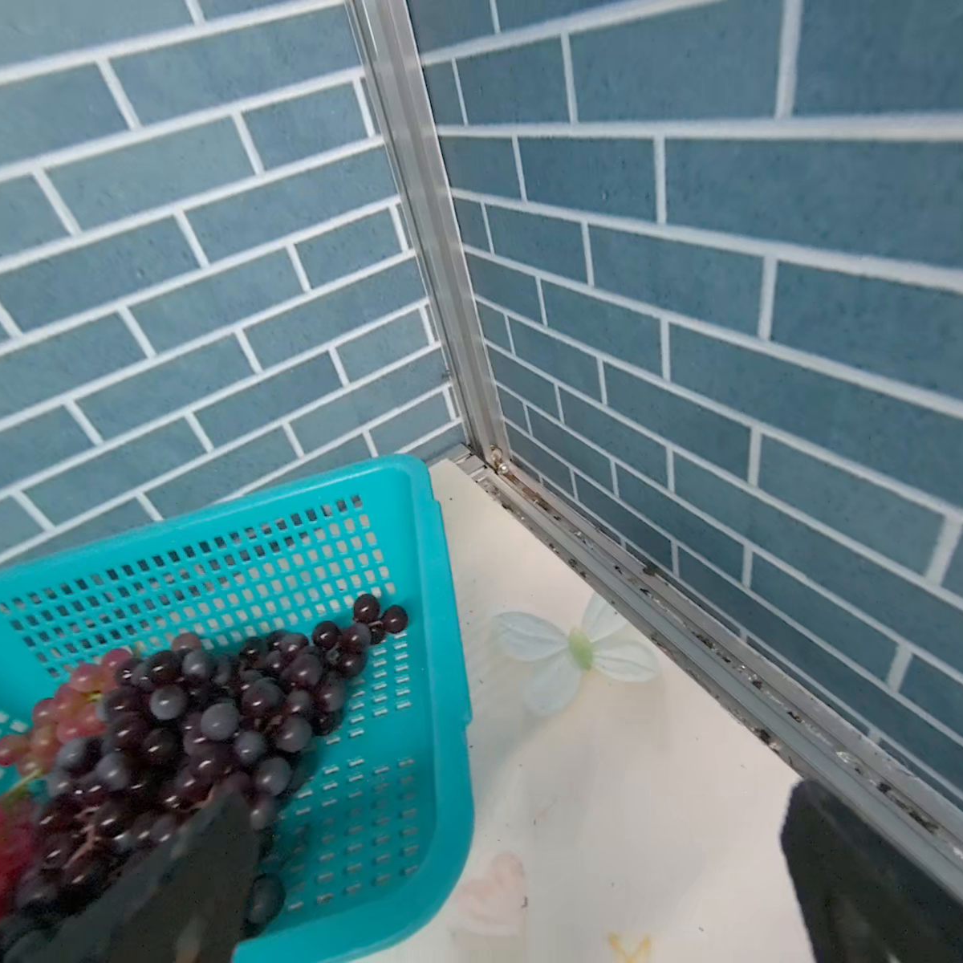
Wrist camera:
- tool tip to the teal perforated plastic basket at x=193, y=546: 33.3 cm.
